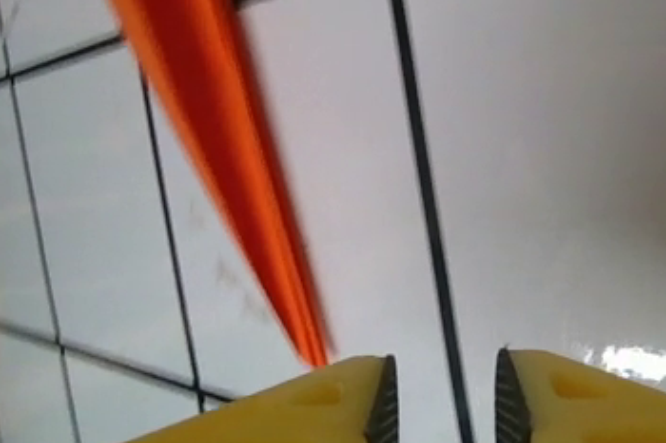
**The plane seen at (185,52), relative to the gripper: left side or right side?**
Pretty sure it's left.

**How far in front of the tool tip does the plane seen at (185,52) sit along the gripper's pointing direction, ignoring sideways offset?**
0.103m from the fingertips.

